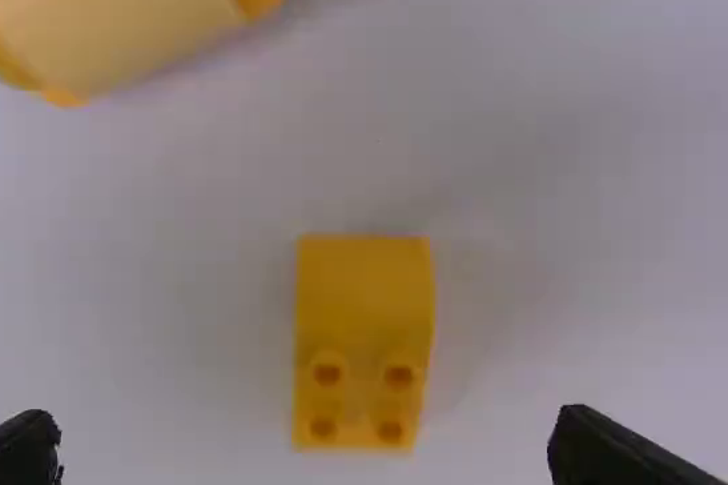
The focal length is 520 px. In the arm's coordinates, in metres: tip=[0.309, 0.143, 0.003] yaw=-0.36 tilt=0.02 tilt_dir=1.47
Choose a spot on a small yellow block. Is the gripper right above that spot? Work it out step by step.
Small yellow block: pixel (365, 287)
Spot straight below the gripper: (307, 354)
Gap right in the picture ≈ 0.013 m
Gap up in the picture ≈ 0.013 m
Picture right, in the arm's axes = (cos(yaw), sin(yaw)) = (cos(-0.36), sin(-0.36)) = (0.936, -0.352)
Picture up, in the arm's axes = (-sin(yaw), cos(yaw)) = (0.352, 0.936)
Move = gap right × picture right + gap up × picture up = 0.013 × (0.936, -0.352) + 0.013 × (0.352, 0.936) = (0.017, 0.008) m
Target = tip + move = (0.309, 0.143) + (0.017, 0.008) = (0.326, 0.151) m
Length of the move = √(0.017² + 0.008²) = 0.019 m
Lined up (within 0.02 m)? 0.019 < 0.02, so yes
